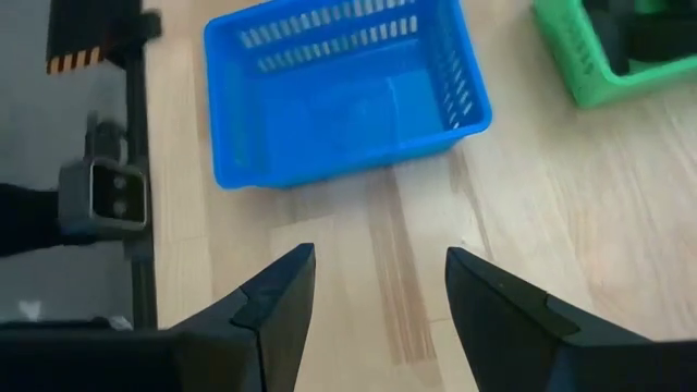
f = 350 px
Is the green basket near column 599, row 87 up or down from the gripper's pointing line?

Up.

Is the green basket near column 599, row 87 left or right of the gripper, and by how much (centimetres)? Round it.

Right 12 centimetres.

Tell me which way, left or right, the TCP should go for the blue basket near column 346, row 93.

Left.

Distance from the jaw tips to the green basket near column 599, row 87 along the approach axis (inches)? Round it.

4 inches.

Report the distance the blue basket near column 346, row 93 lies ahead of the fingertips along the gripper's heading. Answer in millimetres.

168 millimetres.

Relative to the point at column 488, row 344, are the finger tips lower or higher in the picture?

The finger tips are higher in the picture.

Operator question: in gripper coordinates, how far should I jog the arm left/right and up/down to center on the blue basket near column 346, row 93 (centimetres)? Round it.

Left 1 centimetre, up 4 centimetres.

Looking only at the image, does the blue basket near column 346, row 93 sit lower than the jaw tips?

No.

